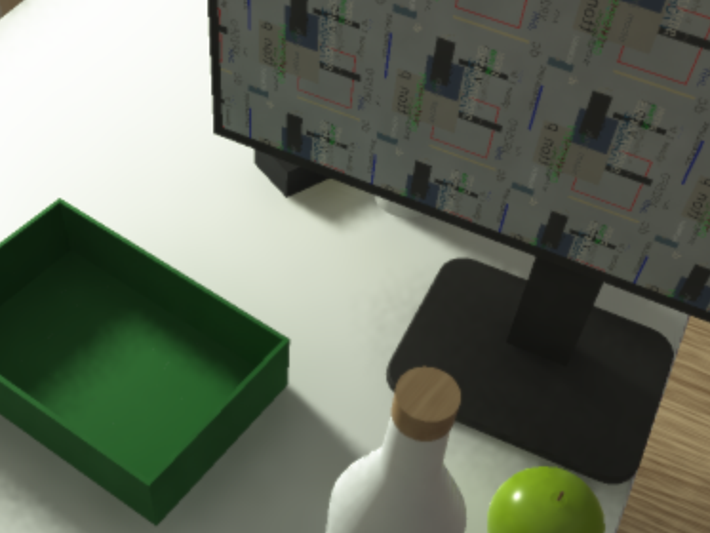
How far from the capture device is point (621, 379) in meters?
0.807

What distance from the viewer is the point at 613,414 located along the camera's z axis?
0.783 m

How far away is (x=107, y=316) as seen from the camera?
2.678 ft

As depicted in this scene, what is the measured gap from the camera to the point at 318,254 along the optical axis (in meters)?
0.888

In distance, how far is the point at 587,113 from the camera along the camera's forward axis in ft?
2.051

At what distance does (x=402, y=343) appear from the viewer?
81.4 centimetres

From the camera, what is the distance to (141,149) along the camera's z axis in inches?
37.83

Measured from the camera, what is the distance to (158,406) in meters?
0.761
